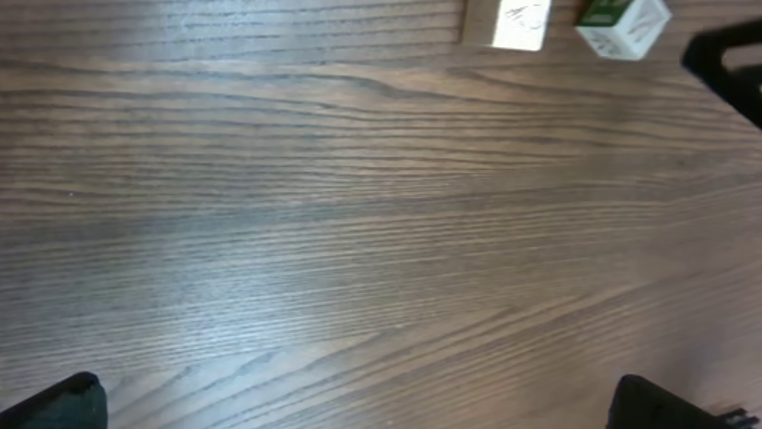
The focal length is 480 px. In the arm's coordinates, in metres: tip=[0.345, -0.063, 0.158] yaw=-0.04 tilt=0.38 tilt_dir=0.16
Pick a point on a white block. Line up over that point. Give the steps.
White block: at (524, 15)
Where the gripper would land: (224, 180)
Error right in the image ≈ 0.145 m
Error up in the image ≈ 0.078 m
Image right, in the arm's axes = (cos(yaw), sin(yaw)) = (cos(-0.04), sin(-0.04)) = (0.999, -0.040)
Image up, in the arm's axes = (-sin(yaw), cos(yaw)) = (0.040, 0.999)
Move = error right × image right + error up × image up = 0.145 × (0.999, -0.040) + 0.078 × (0.040, 0.999) = (0.148, 0.072) m
Target = tip + move = (0.345, -0.063) + (0.148, 0.072) = (0.493, 0.009) m
Length of the move = √(0.148² + 0.072²) = 0.165 m
Lined up before the move (within 0.02 m)? 0.165 ≥ 0.02, so no
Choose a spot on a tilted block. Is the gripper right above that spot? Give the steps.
Tilted block: at (622, 21)
Where the gripper would land: (224, 180)
Error right in the image ≈ 0.210 m
Error up in the image ≈ 0.077 m
Image right, in the arm's axes = (cos(yaw), sin(yaw)) = (cos(-0.04), sin(-0.04)) = (0.999, -0.040)
Image up, in the arm's axes = (-sin(yaw), cos(yaw)) = (0.040, 0.999)
Move = error right × image right + error up × image up = 0.210 × (0.999, -0.040) + 0.077 × (0.040, 0.999) = (0.213, 0.069) m
Target = tip + move = (0.345, -0.063) + (0.213, 0.069) = (0.558, 0.006) m
Length of the move = √(0.213² + 0.069²) = 0.224 m
Lined up (within 0.02 m)? 0.224 ≥ 0.02, so no
